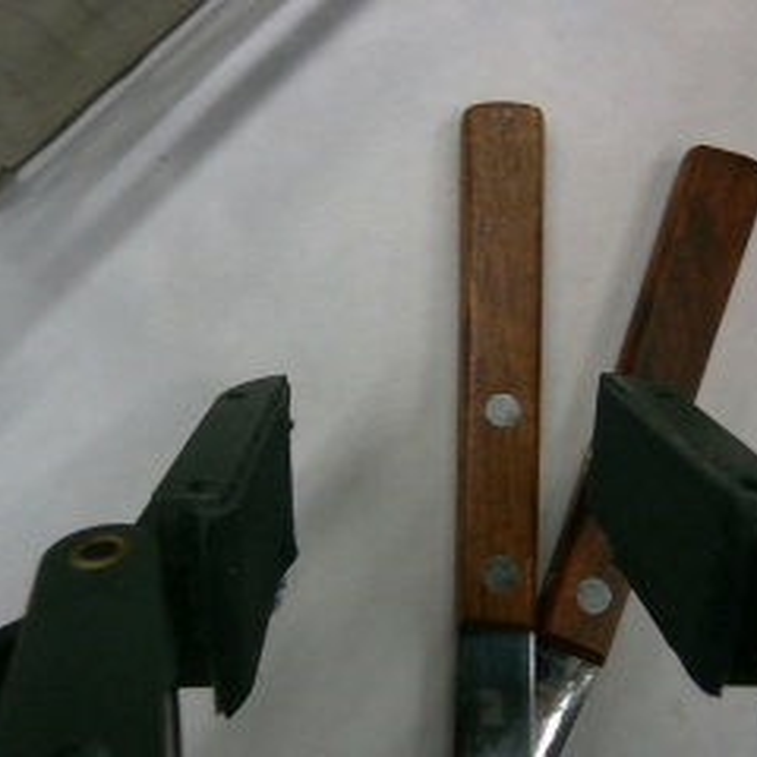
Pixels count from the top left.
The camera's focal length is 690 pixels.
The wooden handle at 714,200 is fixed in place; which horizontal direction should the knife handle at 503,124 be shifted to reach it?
right
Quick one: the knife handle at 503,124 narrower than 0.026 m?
yes
